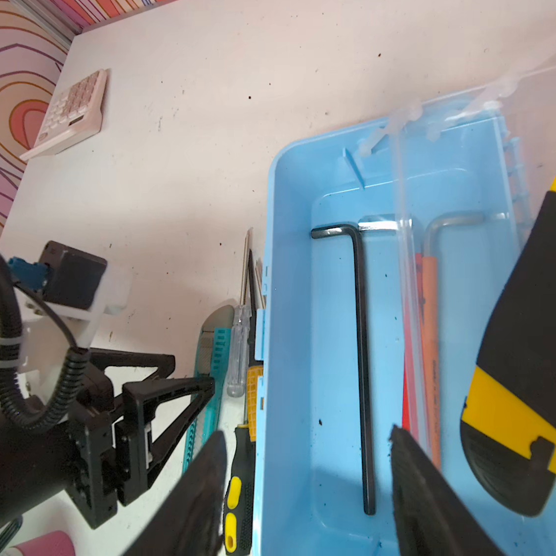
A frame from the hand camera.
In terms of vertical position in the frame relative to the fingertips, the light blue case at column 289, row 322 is further up.
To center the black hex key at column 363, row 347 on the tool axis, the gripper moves 4.8 cm to the right and 8.5 cm down.
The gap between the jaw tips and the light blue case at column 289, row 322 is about 15.2 cm.
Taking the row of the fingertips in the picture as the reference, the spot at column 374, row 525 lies below it.
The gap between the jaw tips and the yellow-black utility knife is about 12.2 cm.
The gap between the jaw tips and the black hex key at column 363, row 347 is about 16.8 cm.
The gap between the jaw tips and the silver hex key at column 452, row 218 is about 21.2 cm.
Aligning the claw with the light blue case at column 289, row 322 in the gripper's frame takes 0.8 cm to the left and 6.3 cm down.
